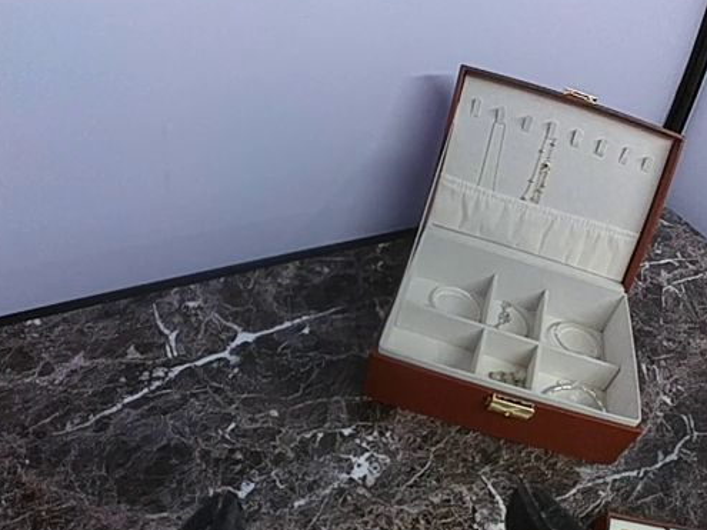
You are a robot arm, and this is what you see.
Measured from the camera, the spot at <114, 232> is 17.3 inches away.
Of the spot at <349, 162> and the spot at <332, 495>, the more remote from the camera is the spot at <349, 162>.
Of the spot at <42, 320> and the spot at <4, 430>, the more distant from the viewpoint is the spot at <42, 320>.
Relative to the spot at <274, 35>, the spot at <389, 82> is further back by 3.2 inches.
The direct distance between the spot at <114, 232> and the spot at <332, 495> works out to 12.3 inches.
